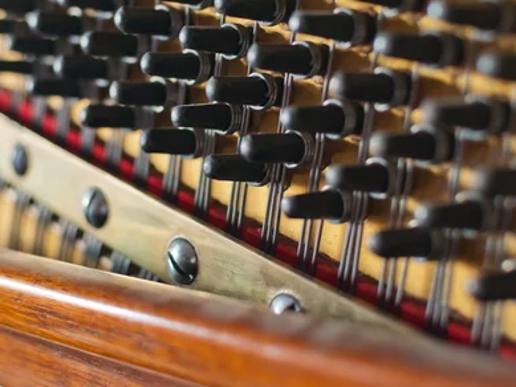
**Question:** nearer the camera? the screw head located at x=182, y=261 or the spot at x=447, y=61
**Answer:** That's the spot at x=447, y=61.

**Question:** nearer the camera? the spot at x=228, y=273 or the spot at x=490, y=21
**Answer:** That's the spot at x=490, y=21.

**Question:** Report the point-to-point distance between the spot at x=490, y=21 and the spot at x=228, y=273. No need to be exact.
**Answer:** They're about 10 cm apart.

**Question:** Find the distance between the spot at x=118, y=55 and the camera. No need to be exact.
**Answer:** 39 cm or so.

